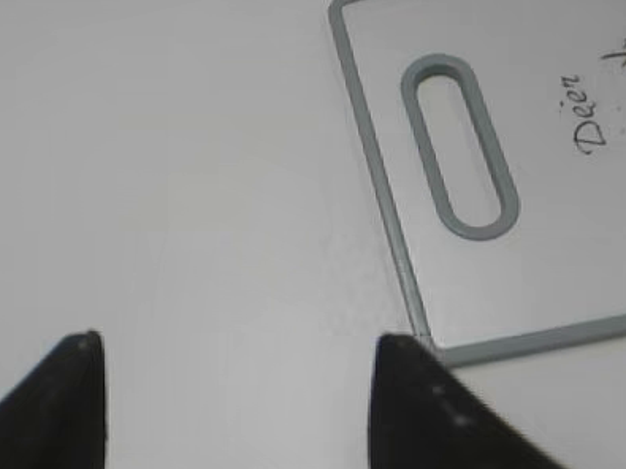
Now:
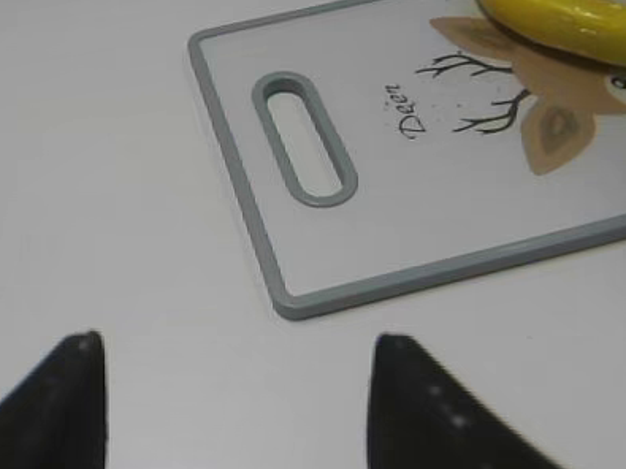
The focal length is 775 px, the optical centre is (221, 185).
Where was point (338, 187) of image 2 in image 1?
[496, 215]
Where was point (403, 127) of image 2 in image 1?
[578, 137]
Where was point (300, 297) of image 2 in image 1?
[447, 349]
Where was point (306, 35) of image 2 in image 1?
[470, 0]
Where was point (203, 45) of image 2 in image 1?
[347, 12]
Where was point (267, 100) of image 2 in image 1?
[417, 90]
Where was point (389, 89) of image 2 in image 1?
[565, 82]
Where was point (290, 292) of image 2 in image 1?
[436, 344]
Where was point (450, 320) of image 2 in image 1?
[610, 386]
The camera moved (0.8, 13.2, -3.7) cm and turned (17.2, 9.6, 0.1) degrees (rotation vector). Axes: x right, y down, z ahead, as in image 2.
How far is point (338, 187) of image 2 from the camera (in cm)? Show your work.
In image 1: (496, 215)
Lens distortion: small
With the camera's turn undone = (496, 215) rotated by (-17.2, -9.6, -0.1) degrees = (368, 451)
Parallax in y = 451 - 187 = 264 px
Pixels from centre = 451 - 185 = 266 px
Depth = (focal length · move down - pixels from centre · move ahead) / parallax = (775 · 13.2 - 266 · (-3.7)) / 264 = (10230 - (-984.2)) / 264 = 11214.2 / 264 = 42.5 cm
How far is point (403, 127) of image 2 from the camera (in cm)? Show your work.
In image 1: (578, 137)
Lens distortion: small
With the camera's turn undone = (578, 137) rotated by (-17.2, -9.6, -0.1) degrees = (437, 369)
Parallax in y = 369 - 127 = 242 px
Pixels from centre = 369 - 185 = 184 px
Depth = (focal length · move down - pixels from centre · move ahead) / parallax = (775 · 13.2 - 184 · (-3.7)) / 242 = (10230 - (-680.8)) / 242 = 10910.8 / 242 = 45.1 cm
